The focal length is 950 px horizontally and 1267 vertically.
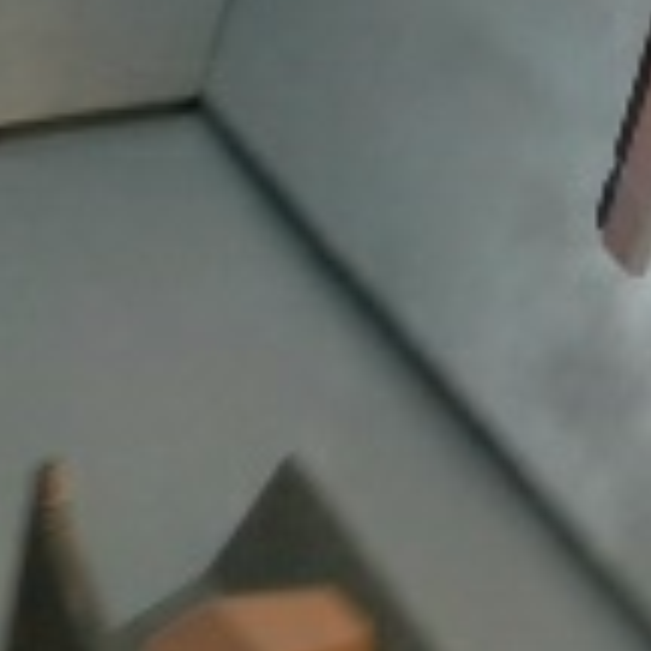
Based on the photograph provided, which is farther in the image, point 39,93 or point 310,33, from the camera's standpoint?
point 310,33

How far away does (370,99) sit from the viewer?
1.591ft

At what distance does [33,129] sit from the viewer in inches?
18.05

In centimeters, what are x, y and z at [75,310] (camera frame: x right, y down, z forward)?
(-10.2, -0.5, 39.0)

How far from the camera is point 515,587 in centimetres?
37.8

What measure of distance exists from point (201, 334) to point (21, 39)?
0.143m

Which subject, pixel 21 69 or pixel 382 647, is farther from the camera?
pixel 21 69

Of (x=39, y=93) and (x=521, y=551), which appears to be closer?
(x=521, y=551)

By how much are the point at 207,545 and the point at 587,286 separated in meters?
0.194

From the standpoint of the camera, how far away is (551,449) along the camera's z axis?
408mm

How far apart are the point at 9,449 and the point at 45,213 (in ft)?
0.366

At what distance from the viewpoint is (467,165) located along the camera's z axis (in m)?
0.459

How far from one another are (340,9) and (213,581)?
0.894 ft

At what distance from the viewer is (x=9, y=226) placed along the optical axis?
40.8 centimetres

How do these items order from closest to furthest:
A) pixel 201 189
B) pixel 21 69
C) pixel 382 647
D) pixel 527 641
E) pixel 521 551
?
pixel 382 647 < pixel 527 641 < pixel 521 551 < pixel 21 69 < pixel 201 189

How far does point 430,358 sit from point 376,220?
0.062 m

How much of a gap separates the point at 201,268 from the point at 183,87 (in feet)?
0.349

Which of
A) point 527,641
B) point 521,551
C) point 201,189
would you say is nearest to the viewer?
point 527,641

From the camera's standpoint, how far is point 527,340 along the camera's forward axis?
425mm

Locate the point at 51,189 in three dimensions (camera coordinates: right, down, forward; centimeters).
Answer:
(-12.5, -4.7, 43.5)

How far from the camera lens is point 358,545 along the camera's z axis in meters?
0.308

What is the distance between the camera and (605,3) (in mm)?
466

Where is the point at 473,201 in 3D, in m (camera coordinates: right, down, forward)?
(0.071, -0.045, 0.452)
